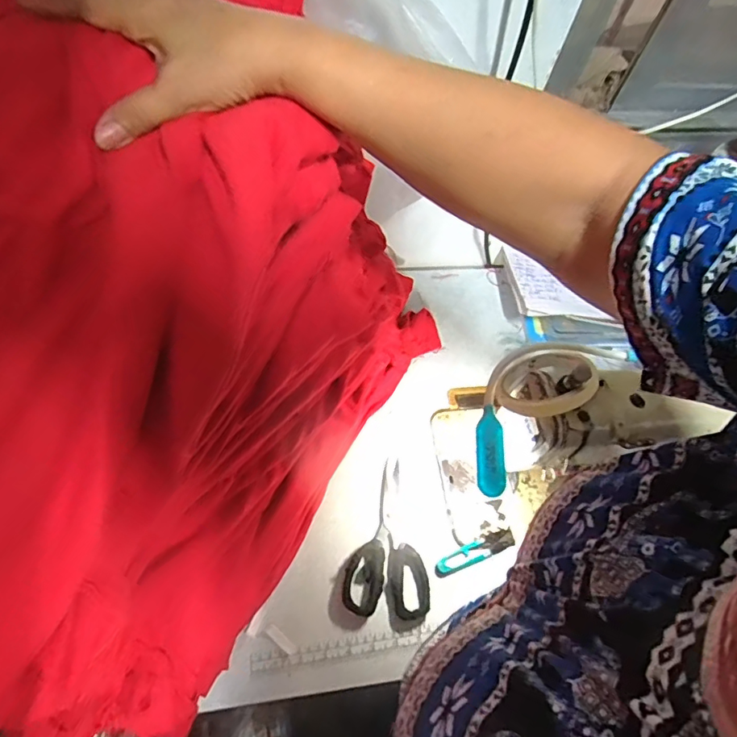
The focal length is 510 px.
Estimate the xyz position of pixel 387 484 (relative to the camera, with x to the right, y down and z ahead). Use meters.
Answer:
(0.023, 0.139, 0.619)

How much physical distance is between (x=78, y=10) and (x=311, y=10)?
0.215 metres

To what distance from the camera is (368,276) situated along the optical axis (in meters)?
0.497

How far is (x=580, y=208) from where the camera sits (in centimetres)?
29.4

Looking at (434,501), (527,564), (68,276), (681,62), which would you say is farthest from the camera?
(681,62)

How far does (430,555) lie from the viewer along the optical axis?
593 millimetres

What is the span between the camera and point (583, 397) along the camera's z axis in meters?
0.448

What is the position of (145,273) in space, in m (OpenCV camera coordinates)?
(-0.122, -0.052, 0.282)

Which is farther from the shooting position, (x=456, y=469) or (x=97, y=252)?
(x=456, y=469)

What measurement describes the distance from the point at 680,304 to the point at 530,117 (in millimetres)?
131

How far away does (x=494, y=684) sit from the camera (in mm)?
270

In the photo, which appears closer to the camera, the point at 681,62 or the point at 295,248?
the point at 295,248

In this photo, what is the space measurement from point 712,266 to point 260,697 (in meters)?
0.544

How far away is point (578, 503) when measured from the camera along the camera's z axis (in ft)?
1.090

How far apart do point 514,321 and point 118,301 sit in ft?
1.974

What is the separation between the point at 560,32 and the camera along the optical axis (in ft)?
1.622

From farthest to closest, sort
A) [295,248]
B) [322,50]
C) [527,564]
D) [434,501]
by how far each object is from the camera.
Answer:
[434,501] > [295,248] > [527,564] > [322,50]

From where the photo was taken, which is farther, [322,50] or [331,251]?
[331,251]

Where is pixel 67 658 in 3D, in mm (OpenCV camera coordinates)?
(-159, 153, 272)

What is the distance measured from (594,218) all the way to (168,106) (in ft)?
0.838

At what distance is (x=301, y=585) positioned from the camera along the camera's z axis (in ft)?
1.866

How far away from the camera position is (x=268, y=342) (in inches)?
16.05

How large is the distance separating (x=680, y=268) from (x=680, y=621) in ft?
0.531
